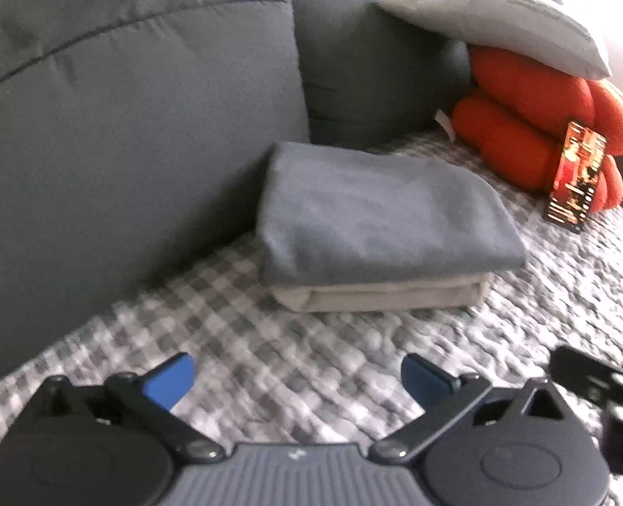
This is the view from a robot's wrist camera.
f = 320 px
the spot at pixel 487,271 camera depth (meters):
0.228
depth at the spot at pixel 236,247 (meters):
0.349
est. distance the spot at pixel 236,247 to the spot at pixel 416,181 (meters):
0.202
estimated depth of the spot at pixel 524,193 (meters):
0.414
